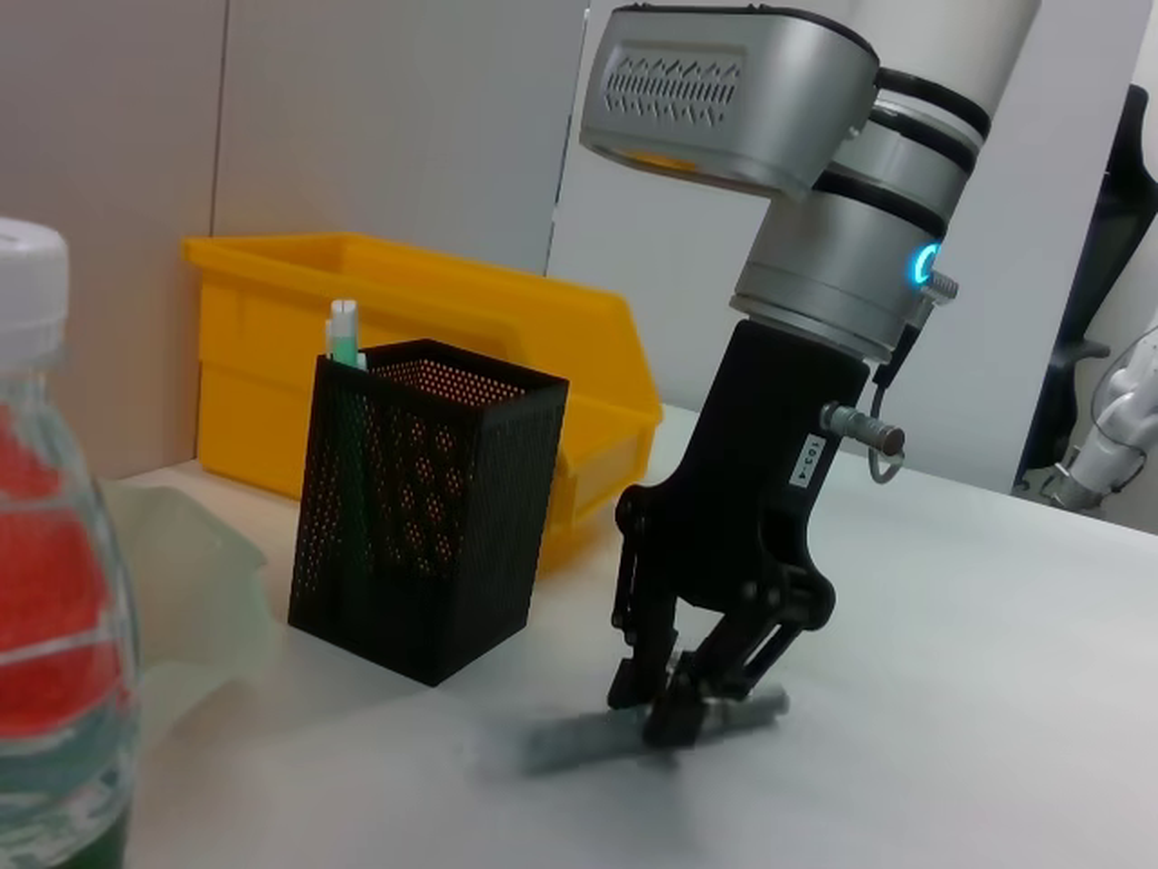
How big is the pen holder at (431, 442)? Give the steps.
True size ~ 13.5 cm
Edge pixels: (396, 670), (447, 346)
Apparent size = sqrt((447 - 396)**2 + (670 - 346)**2) = 328 px
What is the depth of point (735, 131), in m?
0.284
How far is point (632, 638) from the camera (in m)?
0.390
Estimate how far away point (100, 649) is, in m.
0.178
